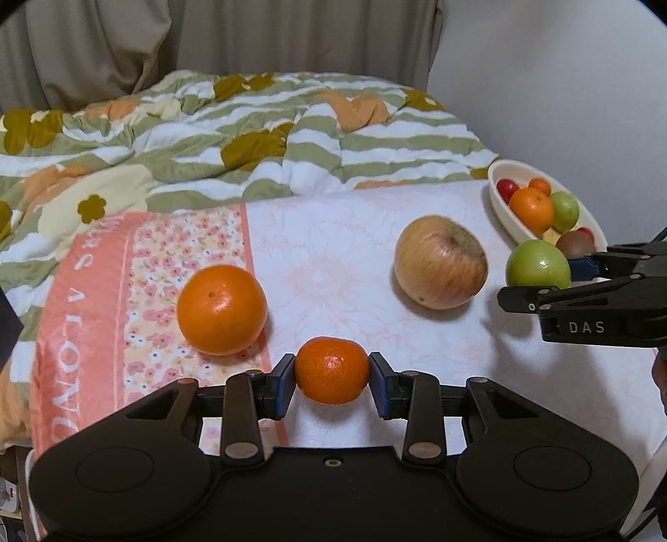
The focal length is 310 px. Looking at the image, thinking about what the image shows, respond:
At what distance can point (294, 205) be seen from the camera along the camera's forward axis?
28.8cm

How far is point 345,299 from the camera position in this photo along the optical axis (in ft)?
0.775

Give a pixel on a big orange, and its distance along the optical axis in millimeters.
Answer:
(222,309), 170 millimeters

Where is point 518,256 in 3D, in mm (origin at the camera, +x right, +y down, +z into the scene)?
(135, -25, 197)

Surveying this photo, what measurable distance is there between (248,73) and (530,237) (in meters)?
1.291

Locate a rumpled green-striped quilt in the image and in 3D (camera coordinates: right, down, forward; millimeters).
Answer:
(250, 138), at (-189, -347, 633)

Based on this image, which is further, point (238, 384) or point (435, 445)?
point (238, 384)

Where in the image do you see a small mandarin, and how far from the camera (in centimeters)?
[332, 370], 13.0 centimeters

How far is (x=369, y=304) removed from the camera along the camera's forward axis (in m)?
0.235

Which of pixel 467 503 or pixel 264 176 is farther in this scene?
pixel 264 176

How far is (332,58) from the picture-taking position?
1.096 metres

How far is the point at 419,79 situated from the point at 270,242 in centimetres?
136.0

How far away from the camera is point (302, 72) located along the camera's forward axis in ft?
3.300

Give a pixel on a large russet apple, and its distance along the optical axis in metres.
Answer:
(441, 262), 0.195 metres

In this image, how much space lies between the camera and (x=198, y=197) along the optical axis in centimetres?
53.3

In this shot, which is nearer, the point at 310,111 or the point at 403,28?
the point at 310,111

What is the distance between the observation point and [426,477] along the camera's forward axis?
0.053 m

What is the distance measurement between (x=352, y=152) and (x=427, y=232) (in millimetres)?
587

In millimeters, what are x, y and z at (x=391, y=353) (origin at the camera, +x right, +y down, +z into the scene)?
(41, 45, 215)

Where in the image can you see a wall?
(563, 84)

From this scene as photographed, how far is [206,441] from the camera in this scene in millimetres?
163

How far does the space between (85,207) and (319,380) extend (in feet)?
2.046
